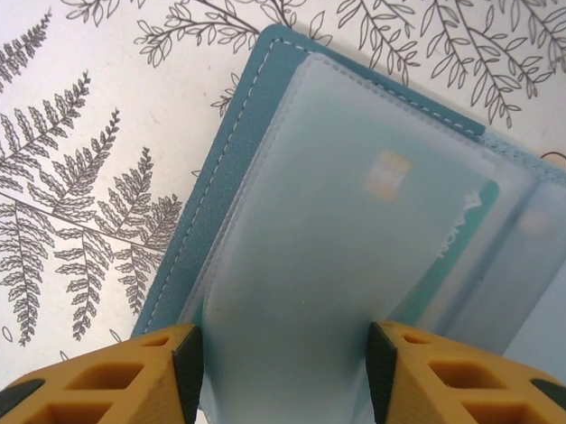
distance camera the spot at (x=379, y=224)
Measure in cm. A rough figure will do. 9 centimetres
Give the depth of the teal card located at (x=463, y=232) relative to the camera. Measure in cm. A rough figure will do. 9 centimetres
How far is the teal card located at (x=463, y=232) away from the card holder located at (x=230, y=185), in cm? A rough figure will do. 6 centimetres
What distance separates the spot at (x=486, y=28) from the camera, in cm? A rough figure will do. 9 centimetres
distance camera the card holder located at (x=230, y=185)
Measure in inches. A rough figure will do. 4 inches
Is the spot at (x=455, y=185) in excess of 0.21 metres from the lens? No
